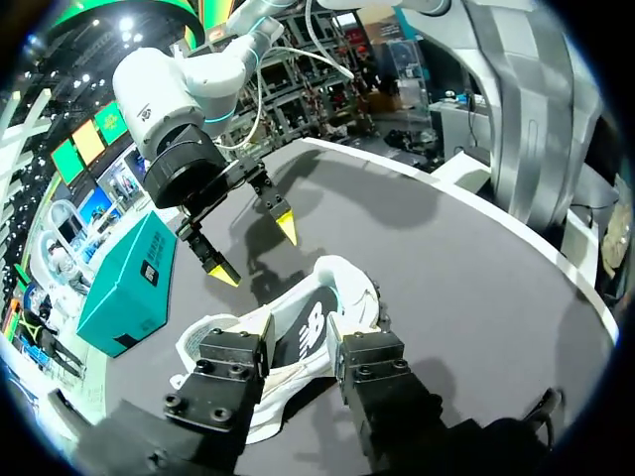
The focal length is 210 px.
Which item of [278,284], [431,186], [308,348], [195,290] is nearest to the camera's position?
[308,348]

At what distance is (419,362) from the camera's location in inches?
6.82

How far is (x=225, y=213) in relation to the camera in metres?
0.59

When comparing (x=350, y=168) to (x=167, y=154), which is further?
(x=350, y=168)

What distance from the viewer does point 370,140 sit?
244.8 centimetres

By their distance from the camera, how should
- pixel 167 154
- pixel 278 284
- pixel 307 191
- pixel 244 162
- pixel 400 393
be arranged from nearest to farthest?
pixel 400 393 → pixel 167 154 → pixel 244 162 → pixel 278 284 → pixel 307 191

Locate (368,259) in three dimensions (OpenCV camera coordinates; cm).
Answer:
(8.5, 3.2, 29.8)

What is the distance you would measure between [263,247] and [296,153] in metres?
0.48

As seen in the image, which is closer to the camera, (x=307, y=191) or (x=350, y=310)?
(x=350, y=310)

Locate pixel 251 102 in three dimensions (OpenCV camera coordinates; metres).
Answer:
(-0.613, -1.402, 1.800)

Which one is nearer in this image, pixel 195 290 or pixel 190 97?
pixel 190 97

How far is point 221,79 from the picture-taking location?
232 millimetres

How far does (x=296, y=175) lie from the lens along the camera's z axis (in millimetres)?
595

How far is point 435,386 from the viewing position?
0.480 ft

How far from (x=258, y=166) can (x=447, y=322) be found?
10.74 inches

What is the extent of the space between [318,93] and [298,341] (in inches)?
102.67

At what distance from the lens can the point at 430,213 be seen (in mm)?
313

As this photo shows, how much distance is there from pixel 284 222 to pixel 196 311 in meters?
0.28

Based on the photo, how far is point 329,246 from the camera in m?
0.34

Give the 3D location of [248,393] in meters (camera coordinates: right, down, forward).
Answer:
(-0.021, 0.054, 0.055)

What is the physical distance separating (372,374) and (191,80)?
0.38 meters

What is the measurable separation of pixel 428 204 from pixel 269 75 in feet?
7.51

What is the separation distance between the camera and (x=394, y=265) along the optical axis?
10.78 inches
